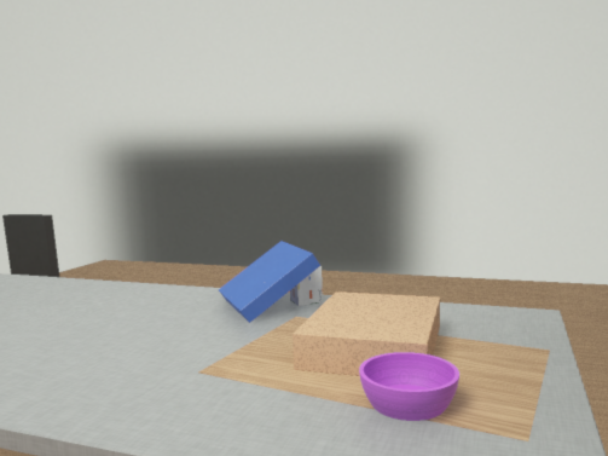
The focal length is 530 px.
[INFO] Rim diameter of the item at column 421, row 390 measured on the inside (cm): 10.9
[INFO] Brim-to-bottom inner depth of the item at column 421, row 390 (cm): 3.8
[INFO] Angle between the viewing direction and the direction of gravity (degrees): 82
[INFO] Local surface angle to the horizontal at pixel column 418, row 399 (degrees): 80
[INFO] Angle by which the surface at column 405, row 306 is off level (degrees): 0
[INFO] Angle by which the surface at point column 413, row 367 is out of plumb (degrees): 15
